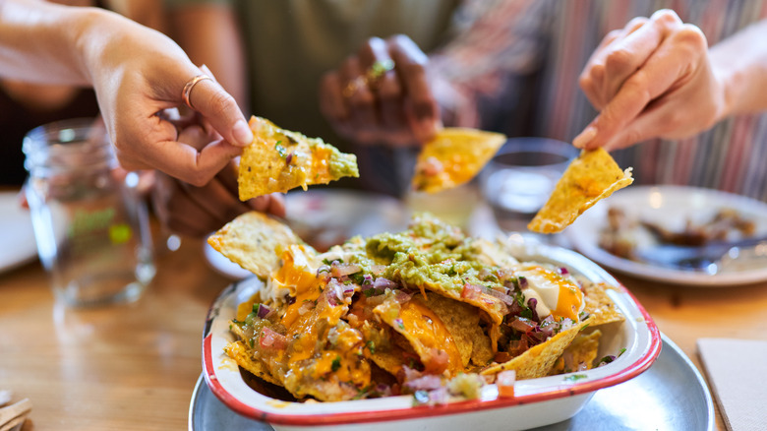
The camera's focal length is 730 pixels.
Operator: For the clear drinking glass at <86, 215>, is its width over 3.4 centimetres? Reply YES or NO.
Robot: YES
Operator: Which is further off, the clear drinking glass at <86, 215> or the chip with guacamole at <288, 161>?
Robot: the clear drinking glass
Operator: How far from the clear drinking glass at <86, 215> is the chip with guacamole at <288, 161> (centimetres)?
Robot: roughly 19.0 centimetres
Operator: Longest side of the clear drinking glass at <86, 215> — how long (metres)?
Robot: roughly 0.127 metres
